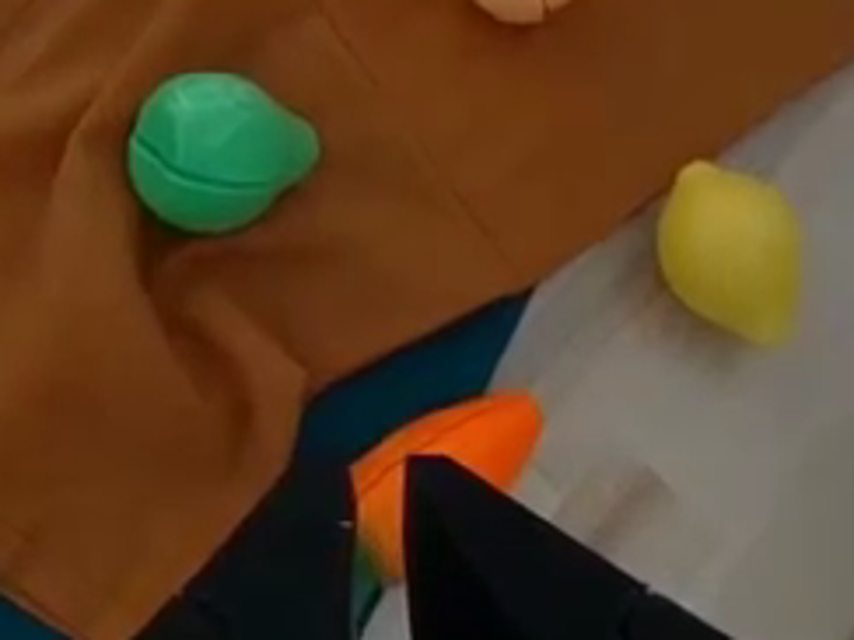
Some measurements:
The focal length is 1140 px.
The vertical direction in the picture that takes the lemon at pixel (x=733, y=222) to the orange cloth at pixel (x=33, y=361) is down.
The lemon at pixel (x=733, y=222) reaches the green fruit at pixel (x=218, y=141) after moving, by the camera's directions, 6.3 in left, 0.9 in up and 0.3 in back.
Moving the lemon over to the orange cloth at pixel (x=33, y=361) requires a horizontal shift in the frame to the left.
